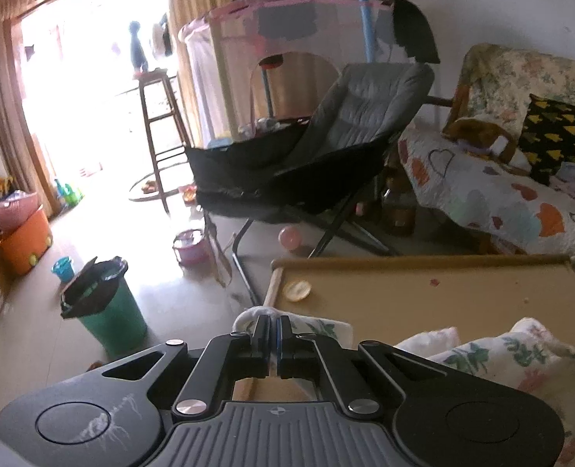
Q: Distance of point <198, 123> from camera < 80 cm? Answer yes or no.
A: no
Q: how much further is point <74, 146> than point <326, 358> from the cam
In centimeters, please. Leave out the unit.
A: 248.8
Q: Of point <313, 175> and point <463, 54>, which one is farther from the camera?
A: point <463, 54>
Q: the depth at point <433, 173>? In centimeters, please. Leave out the unit.
A: 98.8
Q: what is distance between point <326, 358> and point <433, 173>
In centimeters, please. Leave out the unit.
A: 108.3
Q: In the actual world, point <463, 54> is how far from point <313, 175>? In centimeters, please. Leave out the unit.
A: 138.7
